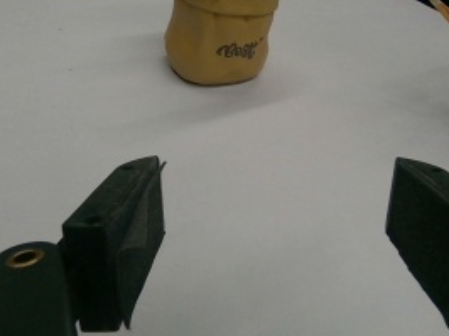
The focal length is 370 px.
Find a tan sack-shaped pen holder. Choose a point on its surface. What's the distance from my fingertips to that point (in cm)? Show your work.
Where the fingertips would meet: pixel (273, 190), depth ≈ 11.4 cm
Tan sack-shaped pen holder: pixel (220, 24), depth ≈ 25.9 cm
Ahead = object depth - fingertip depth = 25.9 - 11.4 = 14.5 cm
Right of the fingertips ≈ -2.5 cm
Down from the fingertips ≈ -10.8 cm
Distance = √(ahead² + right² + down²) = √(14.5² + (-2.5)² + (-10.8)²) = 18.3 cm
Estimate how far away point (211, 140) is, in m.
0.250
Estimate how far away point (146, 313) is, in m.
0.160
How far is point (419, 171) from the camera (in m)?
0.089
